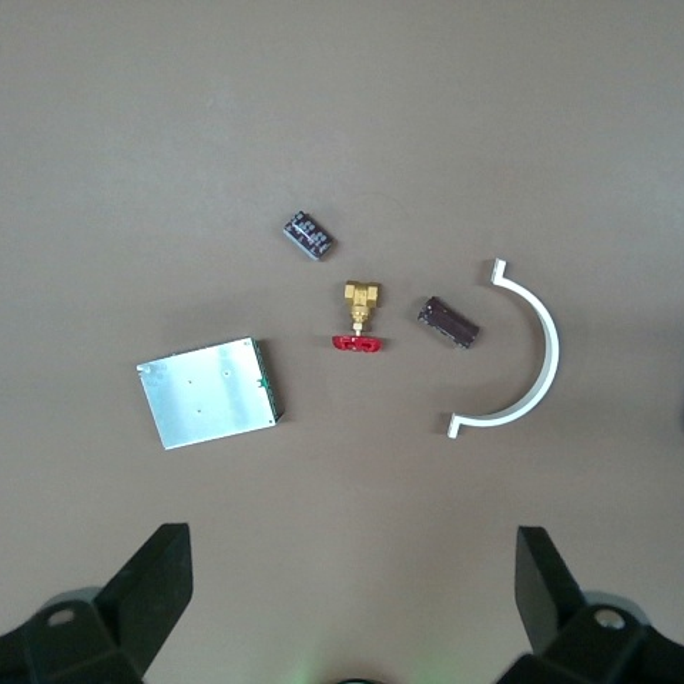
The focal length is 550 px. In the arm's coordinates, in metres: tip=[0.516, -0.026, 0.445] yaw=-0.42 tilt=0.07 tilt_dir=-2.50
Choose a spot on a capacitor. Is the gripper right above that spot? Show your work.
Capacitor: at (448, 322)
Going straight down, the gripper lands at: (392, 344)
Gap right in the image ≈ 0.061 m
Gap up in the image ≈ 0.026 m
Image right, in the arm's axes = (cos(yaw), sin(yaw)) = (cos(-0.42), sin(-0.42)) = (0.913, -0.408)
Image up, in the arm's axes = (-sin(yaw), cos(yaw)) = (0.408, 0.913)
Move = gap right × image right + gap up × image up = 0.061 × (0.913, -0.408) + 0.026 × (0.408, 0.913) = (0.066, -0.001) m
Goal = tip + move = (0.516, -0.026) + (0.066, -0.001) = (0.582, -0.027) m
Length of the move = √(0.066² + (-0.001)²) = 0.066 m
Lined up (within 0.02 m)? 0.066 ≥ 0.02, so no
